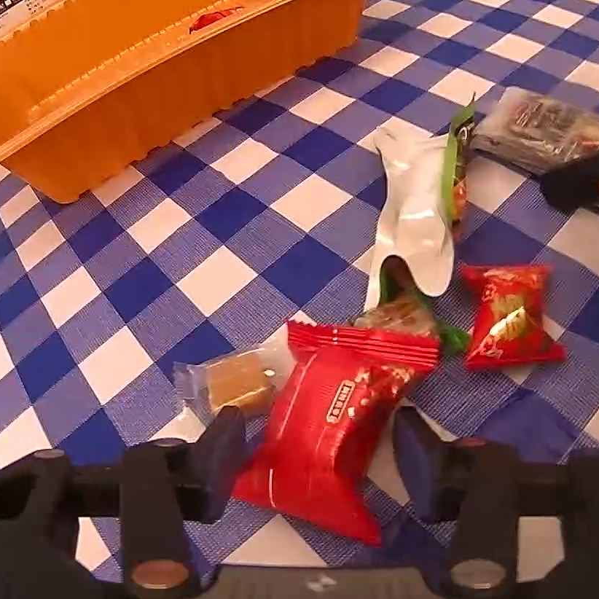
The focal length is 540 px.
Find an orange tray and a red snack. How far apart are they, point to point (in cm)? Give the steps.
Orange tray: at (49, 119), depth ≈ 22.7 cm
Red snack: at (336, 402), depth ≈ 14.5 cm
Gap across the image ≈ 17.3 cm
Depth gap = 22.7 - 14.5 = 8.2 cm
Total distance = sqrt(gap across the image^2 + depth gap^2) = sqrt(17.3^2 + 8.2^2) = 19.1 cm
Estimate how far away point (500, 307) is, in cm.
16.9
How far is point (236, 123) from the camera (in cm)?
29.7
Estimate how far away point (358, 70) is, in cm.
30.6
